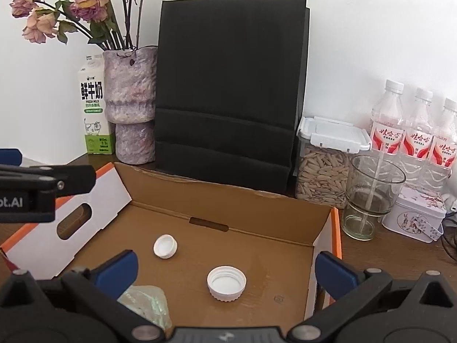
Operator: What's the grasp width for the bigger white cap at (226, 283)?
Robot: 4.2cm
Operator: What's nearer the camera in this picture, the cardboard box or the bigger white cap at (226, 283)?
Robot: the bigger white cap
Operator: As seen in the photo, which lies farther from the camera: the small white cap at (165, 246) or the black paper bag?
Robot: the black paper bag
